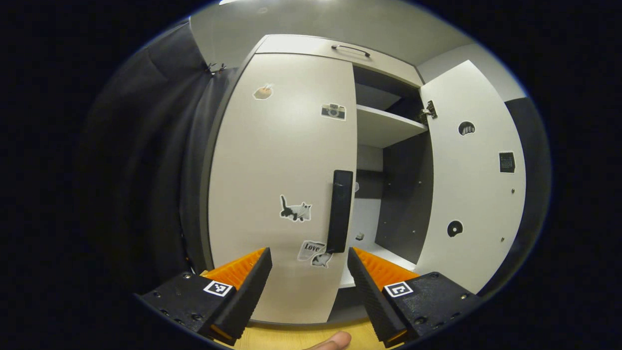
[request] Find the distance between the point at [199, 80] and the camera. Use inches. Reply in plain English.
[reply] Approximately 20.8 in.
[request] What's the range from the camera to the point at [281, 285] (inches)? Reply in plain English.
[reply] The camera is 8.8 in from the point at [281, 285].
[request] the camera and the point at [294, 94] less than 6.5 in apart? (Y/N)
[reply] N.
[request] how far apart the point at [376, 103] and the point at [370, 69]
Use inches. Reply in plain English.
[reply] 8.4 in or so.
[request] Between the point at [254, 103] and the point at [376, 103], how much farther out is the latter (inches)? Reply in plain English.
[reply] Approximately 10.4 in.
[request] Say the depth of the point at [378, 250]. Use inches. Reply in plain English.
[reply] The camera is 18.4 in from the point at [378, 250].
